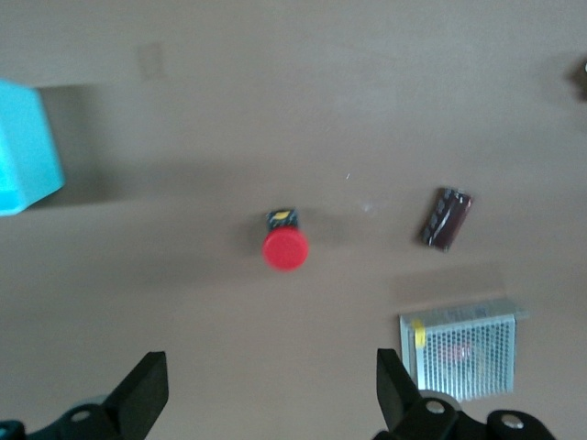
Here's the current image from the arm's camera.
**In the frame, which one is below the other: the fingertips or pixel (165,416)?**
pixel (165,416)

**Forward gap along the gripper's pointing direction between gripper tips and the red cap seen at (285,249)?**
~13.7 centimetres

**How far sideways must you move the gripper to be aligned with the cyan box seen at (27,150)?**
21.5 centimetres left

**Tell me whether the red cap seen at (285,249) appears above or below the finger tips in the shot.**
above

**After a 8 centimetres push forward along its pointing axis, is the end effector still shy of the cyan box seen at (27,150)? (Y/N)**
Y

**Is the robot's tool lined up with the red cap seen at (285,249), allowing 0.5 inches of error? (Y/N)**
N

